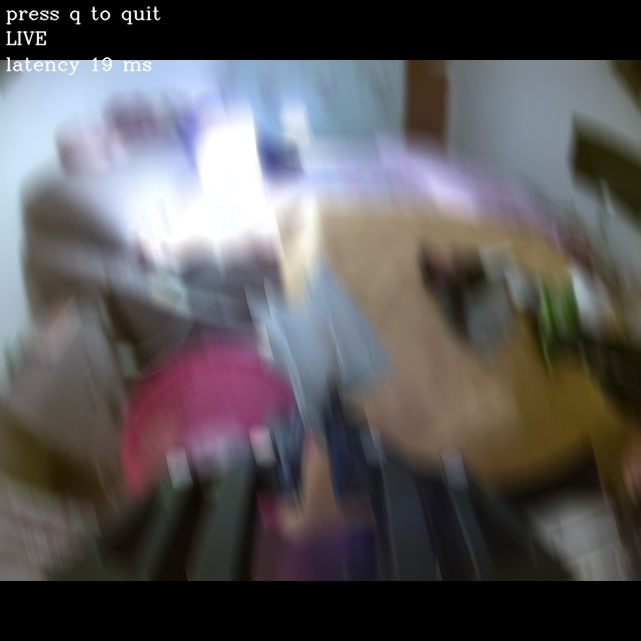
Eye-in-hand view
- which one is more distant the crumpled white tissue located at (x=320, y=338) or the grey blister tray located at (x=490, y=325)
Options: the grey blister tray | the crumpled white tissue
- the grey blister tray
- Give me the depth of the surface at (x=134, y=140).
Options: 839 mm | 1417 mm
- 839 mm
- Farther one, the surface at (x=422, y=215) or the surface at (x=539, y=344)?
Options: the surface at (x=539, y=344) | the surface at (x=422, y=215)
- the surface at (x=422, y=215)
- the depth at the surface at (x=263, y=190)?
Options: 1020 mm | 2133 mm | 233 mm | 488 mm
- 1020 mm
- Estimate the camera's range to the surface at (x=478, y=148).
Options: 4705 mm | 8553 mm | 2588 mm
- 2588 mm
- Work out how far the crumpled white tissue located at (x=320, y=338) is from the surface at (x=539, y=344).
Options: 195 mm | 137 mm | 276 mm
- 276 mm
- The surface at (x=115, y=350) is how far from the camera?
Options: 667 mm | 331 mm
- 667 mm
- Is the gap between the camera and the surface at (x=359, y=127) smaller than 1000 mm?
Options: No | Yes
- No
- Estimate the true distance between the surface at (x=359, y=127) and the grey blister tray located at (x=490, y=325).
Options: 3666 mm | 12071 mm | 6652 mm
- 3666 mm
